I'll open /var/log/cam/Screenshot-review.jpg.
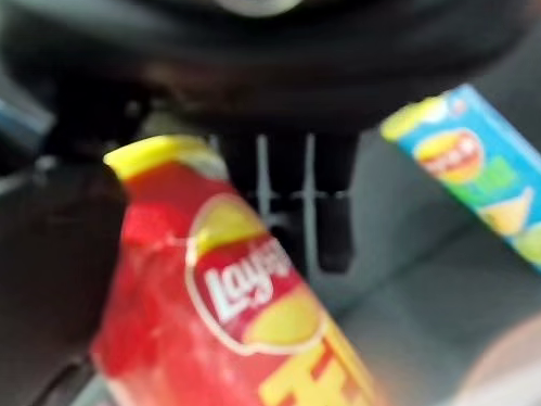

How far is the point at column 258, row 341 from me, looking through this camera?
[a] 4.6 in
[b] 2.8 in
[b] 2.8 in
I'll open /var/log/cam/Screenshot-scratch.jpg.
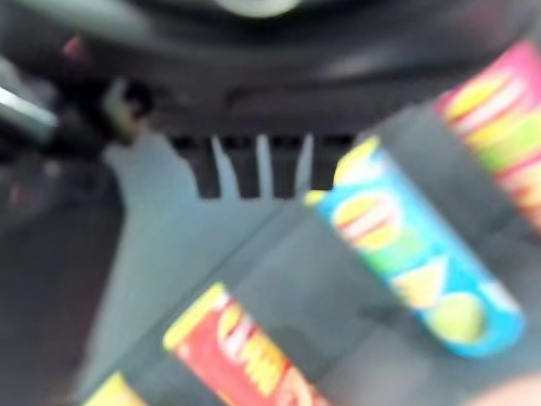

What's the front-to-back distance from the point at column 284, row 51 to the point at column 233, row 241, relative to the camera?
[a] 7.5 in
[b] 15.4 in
[b] 15.4 in
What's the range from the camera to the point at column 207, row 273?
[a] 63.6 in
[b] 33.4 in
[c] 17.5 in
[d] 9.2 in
[c] 17.5 in
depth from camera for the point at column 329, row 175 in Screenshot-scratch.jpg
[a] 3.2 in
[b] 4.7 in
[b] 4.7 in
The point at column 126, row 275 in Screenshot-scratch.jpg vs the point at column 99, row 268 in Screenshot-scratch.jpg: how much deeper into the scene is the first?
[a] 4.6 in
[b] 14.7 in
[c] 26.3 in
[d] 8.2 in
[b] 14.7 in
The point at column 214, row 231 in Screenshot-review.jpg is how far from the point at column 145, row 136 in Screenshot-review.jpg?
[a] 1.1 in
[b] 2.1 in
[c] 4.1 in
[a] 1.1 in
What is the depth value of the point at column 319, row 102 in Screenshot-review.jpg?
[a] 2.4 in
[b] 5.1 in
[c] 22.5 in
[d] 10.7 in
[a] 2.4 in
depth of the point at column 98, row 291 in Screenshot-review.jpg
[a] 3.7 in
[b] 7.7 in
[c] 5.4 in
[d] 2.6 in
[d] 2.6 in
